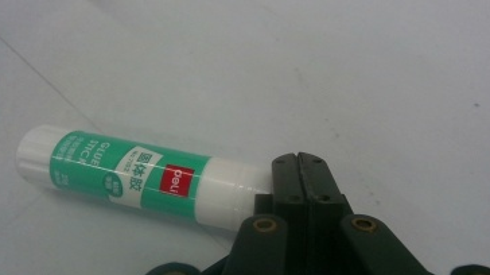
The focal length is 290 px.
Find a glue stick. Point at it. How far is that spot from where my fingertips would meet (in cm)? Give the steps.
Where the fingertips would meet: at (293, 178), depth ~ 11.2 cm
Glue stick: at (148, 177), depth ~ 11.0 cm
Forward = object depth - fingertip depth = 11.0 - 11.2 = -0.2 cm
Right of the fingertips ~ -5.5 cm
Down from the fingertips ~ -0.1 cm
Distance = sqrt(forward**2 + right**2 + down**2) = sqrt((-0.2)**2 + (-5.5)**2 + (-0.1)**2) = 5.5 cm
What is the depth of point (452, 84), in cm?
14.9
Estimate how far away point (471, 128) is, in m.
0.140
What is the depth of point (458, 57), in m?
0.155
